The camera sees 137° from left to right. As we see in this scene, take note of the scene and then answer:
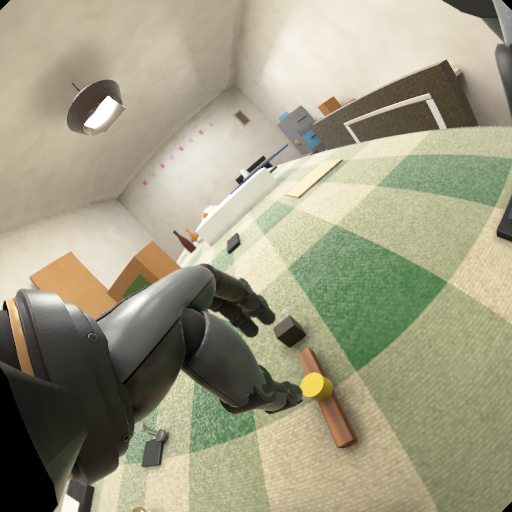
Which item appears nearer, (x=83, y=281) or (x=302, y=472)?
(x=302, y=472)

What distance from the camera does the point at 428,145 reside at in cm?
38.1

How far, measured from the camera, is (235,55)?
2.932m

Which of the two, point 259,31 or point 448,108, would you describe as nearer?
point 448,108

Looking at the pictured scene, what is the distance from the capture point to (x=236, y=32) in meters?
2.142

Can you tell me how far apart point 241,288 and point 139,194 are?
6.035 m

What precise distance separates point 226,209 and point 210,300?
128.7cm

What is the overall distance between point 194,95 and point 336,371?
507.2cm

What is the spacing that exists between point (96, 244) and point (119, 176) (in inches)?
71.97

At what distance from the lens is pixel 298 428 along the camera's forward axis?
0.619 ft

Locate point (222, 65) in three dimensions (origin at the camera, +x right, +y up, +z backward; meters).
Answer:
(-0.671, 3.816, -3.046)

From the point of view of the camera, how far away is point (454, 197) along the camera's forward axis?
0.237 m

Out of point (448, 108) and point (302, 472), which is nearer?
point (302, 472)

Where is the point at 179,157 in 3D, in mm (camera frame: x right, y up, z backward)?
(-1977, 2545, -4884)

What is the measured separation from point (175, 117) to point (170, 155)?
3.752ft

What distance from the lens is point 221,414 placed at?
0.280 m

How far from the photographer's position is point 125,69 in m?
1.490

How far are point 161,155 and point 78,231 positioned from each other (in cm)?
295.4

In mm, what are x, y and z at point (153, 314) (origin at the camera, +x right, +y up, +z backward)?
(-36, -21, -67)

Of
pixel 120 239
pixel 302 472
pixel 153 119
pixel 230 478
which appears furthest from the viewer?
pixel 120 239

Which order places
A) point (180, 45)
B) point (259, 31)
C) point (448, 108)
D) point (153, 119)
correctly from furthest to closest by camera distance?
point (153, 119), point (259, 31), point (180, 45), point (448, 108)

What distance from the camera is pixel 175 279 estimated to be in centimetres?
9.7

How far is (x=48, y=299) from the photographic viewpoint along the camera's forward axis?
38 millimetres
